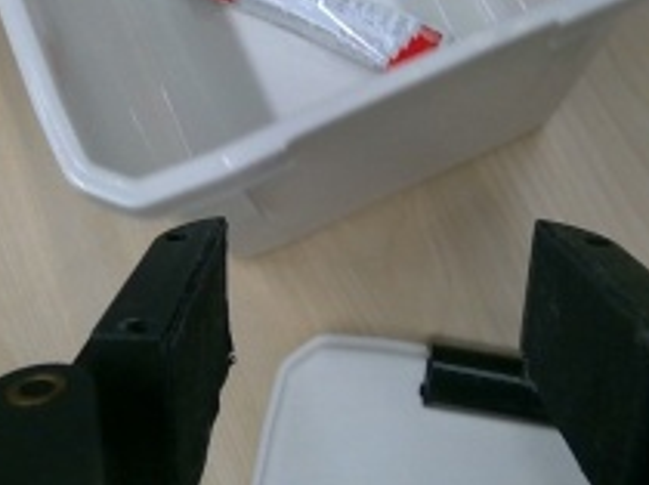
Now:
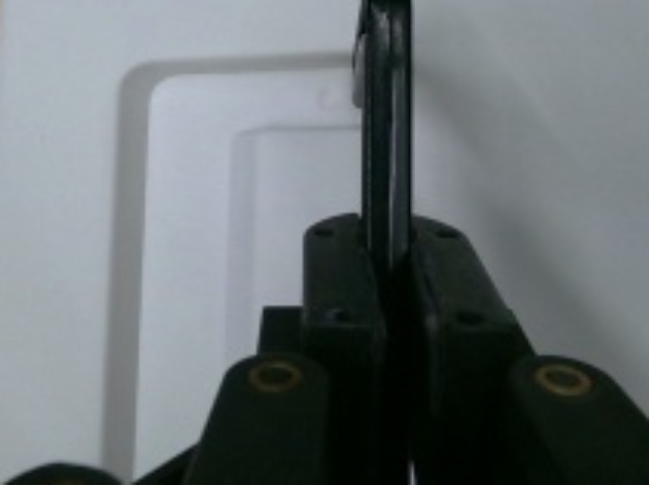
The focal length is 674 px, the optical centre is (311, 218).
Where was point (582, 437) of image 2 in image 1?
on the gripper
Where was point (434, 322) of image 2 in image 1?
on the gripper
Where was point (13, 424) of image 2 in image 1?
out of view
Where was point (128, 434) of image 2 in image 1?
out of view
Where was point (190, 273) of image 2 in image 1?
out of view
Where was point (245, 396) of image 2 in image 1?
on the gripper
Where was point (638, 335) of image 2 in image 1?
out of view
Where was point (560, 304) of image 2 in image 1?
out of view
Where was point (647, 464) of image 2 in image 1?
on the gripper
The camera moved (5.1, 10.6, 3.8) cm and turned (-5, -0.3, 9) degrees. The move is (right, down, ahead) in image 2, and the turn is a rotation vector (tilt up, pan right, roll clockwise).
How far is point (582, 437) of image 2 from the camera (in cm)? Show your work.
Same point in image 1: it moves with the camera, so can't triangulate
Depth ~ 6.1 cm
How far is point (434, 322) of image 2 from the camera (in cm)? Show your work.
Same point in image 1: it moves with the camera, so can't triangulate
Depth ~ 7.7 cm
